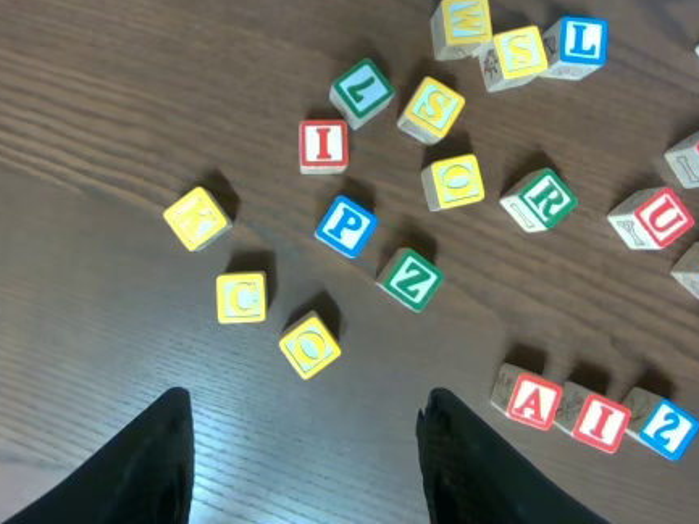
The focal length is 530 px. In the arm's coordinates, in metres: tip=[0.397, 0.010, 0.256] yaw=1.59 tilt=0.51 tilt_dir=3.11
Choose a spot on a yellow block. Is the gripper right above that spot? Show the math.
Yellow block: at (310, 349)
Spot straight below the gripper: (288, 305)
Error right in the image: about 0.014 m
Error up in the image: about -0.024 m
Image right, in the arm's axes = (cos(yaw), sin(yaw)) = (cos(1.59), sin(1.59)) = (-0.019, 1.000)
Image up, in the arm's axes = (-sin(yaw), cos(yaw)) = (-1.000, -0.019)
Move = error right * image right + error up * image up = 0.014 * (-0.019, 1.000) + (-0.024) * (-1.000, -0.019) = (0.024, 0.014) m
Goal = tip + move = (0.397, 0.010) + (0.024, 0.014) = (0.421, 0.024) m
Distance to move = sqrt(0.024^2 + 0.014^2) = 0.028 m
Lined up (within 0.02 m)? 0.028 >= 0.02, so no
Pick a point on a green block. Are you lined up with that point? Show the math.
Green block: at (412, 276)
Spot straight below the gripper: (288, 305)
Error right in the image: about 0.076 m
Error up in the image: about 0.022 m
Image right, in the arm's axes = (cos(yaw), sin(yaw)) = (cos(1.59), sin(1.59)) = (-0.019, 1.000)
Image up, in the arm's axes = (-sin(yaw), cos(yaw)) = (-1.000, -0.019)
Move = error right * image right + error up * image up = 0.076 * (-0.019, 1.000) + 0.022 * (-1.000, -0.019) = (-0.023, 0.076) m
Goal = tip + move = (0.397, 0.010) + (-0.023, 0.076) = (0.374, 0.086) m
Distance to move = sqrt((-0.023)^2 + 0.076^2) = 0.079 m
Lined up (within 0.02 m)? 0.079 >= 0.02, so no
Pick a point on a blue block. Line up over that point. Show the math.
Blue block: at (347, 226)
Spot straight below the gripper: (288, 305)
Error right in the image: about 0.036 m
Error up in the image: about 0.052 m
Image right, in the arm's axes = (cos(yaw), sin(yaw)) = (cos(1.59), sin(1.59)) = (-0.019, 1.000)
Image up, in the arm's axes = (-sin(yaw), cos(yaw)) = (-1.000, -0.019)
Move = error right * image right + error up * image up = 0.036 * (-0.019, 1.000) + 0.052 * (-1.000, -0.019) = (-0.053, 0.035) m
Goal = tip + move = (0.397, 0.010) + (-0.053, 0.035) = (0.344, 0.045) m
Distance to move = sqrt((-0.053)^2 + 0.035^2) = 0.064 m
Lined up to begin with (within 0.02 m)? 0.064 >= 0.02, so no
